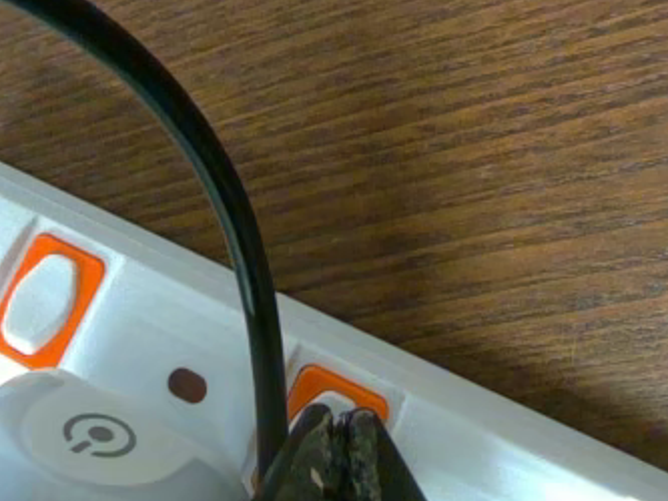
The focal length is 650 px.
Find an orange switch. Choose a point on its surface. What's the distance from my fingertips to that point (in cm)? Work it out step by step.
Where the fingertips would meet: pixel (346, 440), depth ~ 9.5 cm
Orange switch: pixel (57, 281), depth ~ 11.2 cm
Forward = object depth - fingertip depth = 11.2 - 9.5 = 1.7 cm
Right of the fingertips ~ -5.0 cm
Down from the fingertips ~ -2.1 cm
Total distance = sqrt(forward**2 + right**2 + down**2) = sqrt(1.7**2 + (-5.0)**2 + (-2.1)**2) = 5.7 cm
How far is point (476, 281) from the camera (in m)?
0.12
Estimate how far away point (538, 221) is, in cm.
11.3
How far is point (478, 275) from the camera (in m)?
0.12
